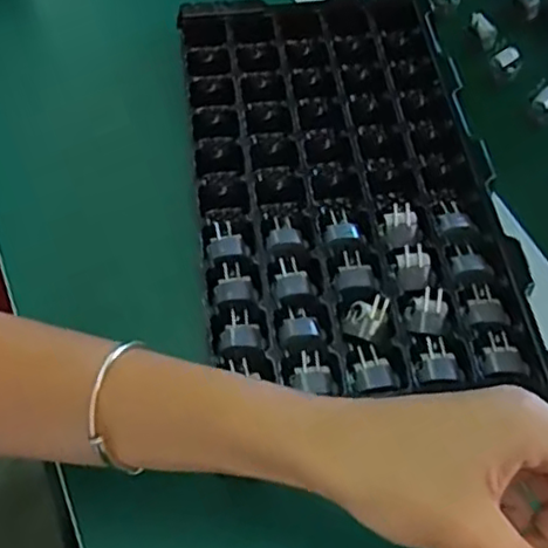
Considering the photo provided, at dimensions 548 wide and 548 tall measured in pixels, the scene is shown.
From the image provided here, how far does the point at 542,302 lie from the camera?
0.52 meters

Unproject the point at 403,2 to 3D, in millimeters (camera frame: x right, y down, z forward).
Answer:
(103, -216, 578)

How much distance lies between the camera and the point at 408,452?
0.28 meters

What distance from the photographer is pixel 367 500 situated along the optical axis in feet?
0.93

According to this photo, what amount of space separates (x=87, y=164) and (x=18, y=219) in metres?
0.10

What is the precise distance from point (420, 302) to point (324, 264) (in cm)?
6.3

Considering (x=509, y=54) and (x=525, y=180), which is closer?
(x=525, y=180)

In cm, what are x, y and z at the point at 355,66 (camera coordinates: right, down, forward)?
(6.4, -16.4, 57.4)

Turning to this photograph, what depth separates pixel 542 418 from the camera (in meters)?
0.28

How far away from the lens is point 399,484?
11.05 inches

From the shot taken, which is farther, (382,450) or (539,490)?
(539,490)

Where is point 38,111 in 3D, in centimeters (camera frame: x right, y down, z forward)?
(-22.8, -15.7, 69.3)

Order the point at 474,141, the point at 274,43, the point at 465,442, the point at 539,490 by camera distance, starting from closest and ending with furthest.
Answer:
the point at 465,442 < the point at 539,490 < the point at 474,141 < the point at 274,43

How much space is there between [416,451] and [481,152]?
0.28m

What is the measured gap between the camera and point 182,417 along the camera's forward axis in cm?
31.8

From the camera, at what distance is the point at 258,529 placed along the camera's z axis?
0.40m

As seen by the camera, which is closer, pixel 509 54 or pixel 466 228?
pixel 466 228

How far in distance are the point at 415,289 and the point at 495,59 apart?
0.24 m

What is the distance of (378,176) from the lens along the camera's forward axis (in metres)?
0.52

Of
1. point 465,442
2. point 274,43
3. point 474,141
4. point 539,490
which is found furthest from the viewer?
point 274,43

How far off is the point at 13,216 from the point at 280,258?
1.345 feet

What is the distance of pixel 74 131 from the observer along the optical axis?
2.357ft

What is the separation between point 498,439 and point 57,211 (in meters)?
0.60
